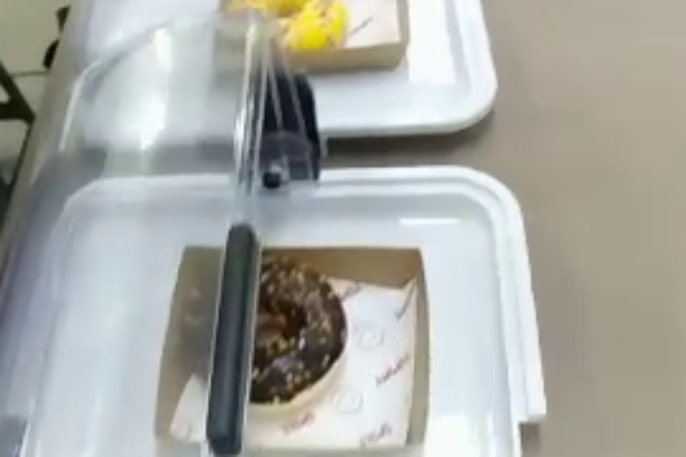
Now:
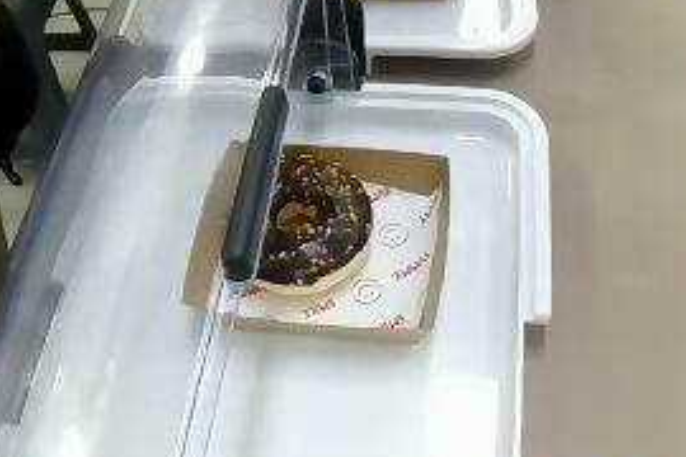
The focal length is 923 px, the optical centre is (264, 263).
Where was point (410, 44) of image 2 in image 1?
[365, 123]
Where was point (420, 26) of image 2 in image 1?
[373, 101]
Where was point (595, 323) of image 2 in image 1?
[590, 411]
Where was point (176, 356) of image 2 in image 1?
out of view
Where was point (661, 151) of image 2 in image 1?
[639, 214]
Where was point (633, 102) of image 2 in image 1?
[604, 163]
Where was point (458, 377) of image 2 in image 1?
out of view
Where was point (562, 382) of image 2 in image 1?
out of view
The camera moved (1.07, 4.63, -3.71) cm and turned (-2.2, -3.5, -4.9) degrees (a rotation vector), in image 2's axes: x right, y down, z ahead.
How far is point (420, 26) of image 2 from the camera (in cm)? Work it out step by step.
In image 1: (373, 101)
Lens distortion: too large to triangulate
Estimated depth ≈ 66.6 cm
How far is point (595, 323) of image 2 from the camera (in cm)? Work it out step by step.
In image 1: (590, 411)
Lens distortion: too large to triangulate
Estimated depth ≈ 52.6 cm
